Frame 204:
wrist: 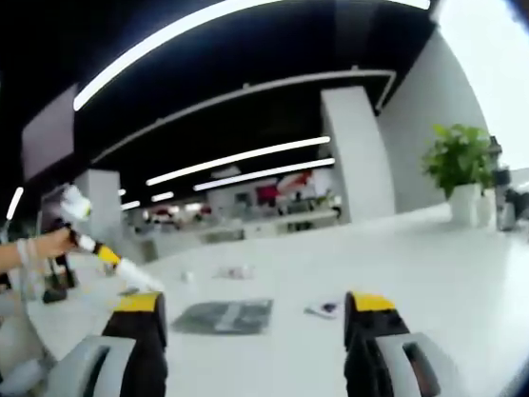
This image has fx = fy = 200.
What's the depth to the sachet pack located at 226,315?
Approx. 0.28 m
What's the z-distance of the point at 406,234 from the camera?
Approx. 0.57 m
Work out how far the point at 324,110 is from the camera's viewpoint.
Approx. 2.91 m
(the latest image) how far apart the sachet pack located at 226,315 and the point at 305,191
Approx. 5.07 m
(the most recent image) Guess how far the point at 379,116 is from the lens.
Approx. 3.65 m
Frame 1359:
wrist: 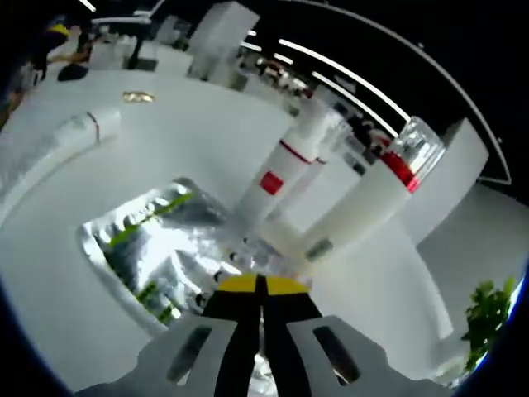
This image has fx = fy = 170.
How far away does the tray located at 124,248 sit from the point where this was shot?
Approx. 0.09 m
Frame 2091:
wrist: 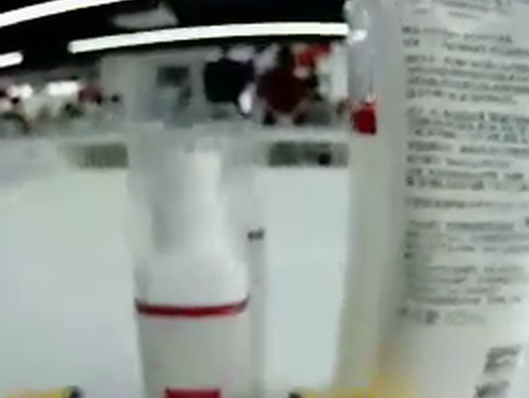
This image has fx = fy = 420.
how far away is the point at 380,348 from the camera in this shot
Approx. 0.10 m
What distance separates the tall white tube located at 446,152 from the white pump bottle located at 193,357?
Approx. 0.08 m
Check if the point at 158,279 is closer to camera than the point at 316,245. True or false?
True
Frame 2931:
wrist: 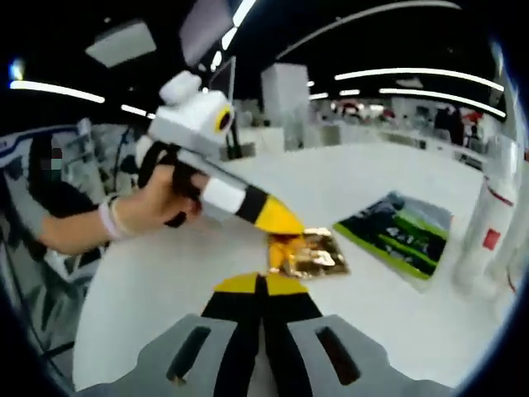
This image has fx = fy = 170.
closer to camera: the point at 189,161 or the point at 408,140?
The point at 189,161
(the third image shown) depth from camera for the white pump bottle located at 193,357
Approx. 0.10 m
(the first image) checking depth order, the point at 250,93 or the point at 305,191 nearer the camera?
The point at 250,93
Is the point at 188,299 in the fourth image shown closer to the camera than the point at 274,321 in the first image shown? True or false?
True
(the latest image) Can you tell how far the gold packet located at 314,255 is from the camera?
Approx. 0.14 m
